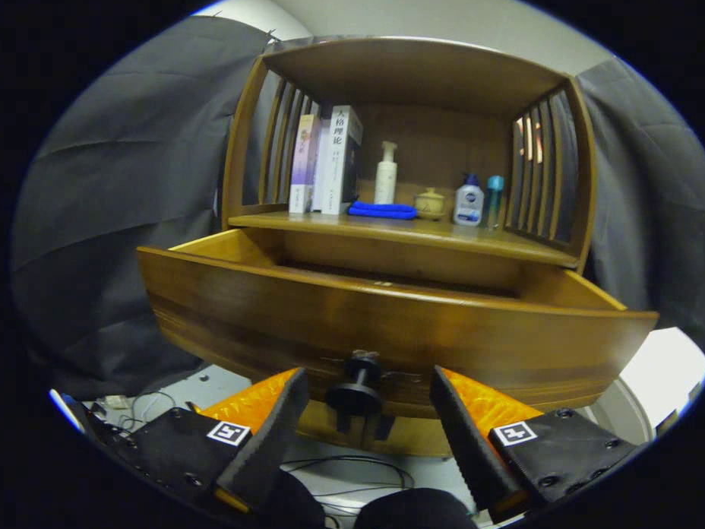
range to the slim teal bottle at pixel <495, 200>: 479 mm
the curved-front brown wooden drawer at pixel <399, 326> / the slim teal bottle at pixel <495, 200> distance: 499 mm
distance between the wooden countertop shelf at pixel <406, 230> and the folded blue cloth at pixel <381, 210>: 172 mm
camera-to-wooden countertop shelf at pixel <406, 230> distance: 325 mm
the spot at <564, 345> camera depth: 112 mm
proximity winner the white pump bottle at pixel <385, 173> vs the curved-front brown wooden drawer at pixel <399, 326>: The curved-front brown wooden drawer
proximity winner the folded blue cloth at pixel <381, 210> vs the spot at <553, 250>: The spot at <553, 250>
